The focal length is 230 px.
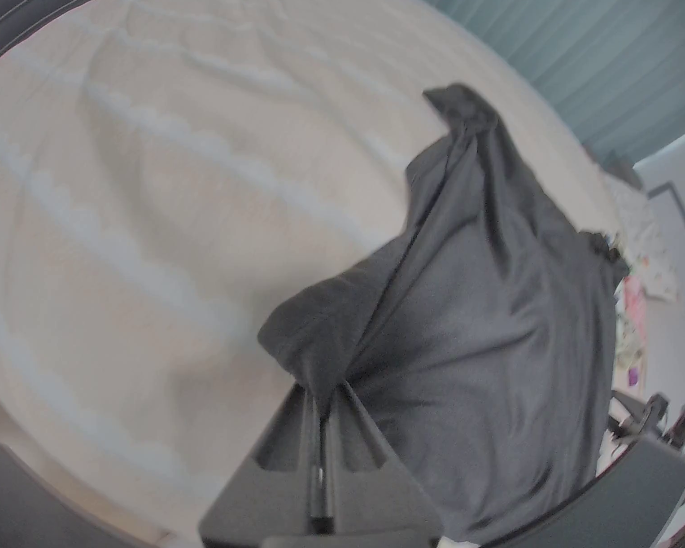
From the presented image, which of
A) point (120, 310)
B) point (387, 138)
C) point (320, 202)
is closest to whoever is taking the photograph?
point (120, 310)

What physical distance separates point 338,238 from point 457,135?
0.164m

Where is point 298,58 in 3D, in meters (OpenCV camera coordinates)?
(-0.033, -0.185, 0.150)

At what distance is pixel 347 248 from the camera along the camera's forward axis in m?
0.122

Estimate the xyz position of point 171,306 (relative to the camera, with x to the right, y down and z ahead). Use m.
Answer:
(-0.072, 0.015, 0.083)

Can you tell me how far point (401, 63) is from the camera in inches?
8.37

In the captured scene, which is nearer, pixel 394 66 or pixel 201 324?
pixel 201 324

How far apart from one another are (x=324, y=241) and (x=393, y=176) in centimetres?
7.1

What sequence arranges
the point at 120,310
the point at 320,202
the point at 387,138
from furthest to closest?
the point at 387,138 → the point at 320,202 → the point at 120,310

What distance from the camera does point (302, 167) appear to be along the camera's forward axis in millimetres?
123

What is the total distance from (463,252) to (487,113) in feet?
0.570

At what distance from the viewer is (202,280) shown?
0.091 meters

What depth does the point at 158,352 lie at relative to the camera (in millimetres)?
77

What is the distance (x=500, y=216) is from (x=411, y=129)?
4.06 inches

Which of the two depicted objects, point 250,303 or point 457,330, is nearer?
point 250,303

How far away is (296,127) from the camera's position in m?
0.127

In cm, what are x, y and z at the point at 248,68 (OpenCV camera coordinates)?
(-6.7, -15.3, 12.6)

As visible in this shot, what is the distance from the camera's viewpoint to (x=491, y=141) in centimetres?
18.5

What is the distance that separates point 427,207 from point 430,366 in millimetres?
100

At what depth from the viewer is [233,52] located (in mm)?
127

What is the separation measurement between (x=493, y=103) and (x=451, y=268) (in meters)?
0.374

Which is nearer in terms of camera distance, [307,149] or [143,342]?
[143,342]

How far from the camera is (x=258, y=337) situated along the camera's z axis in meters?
0.095
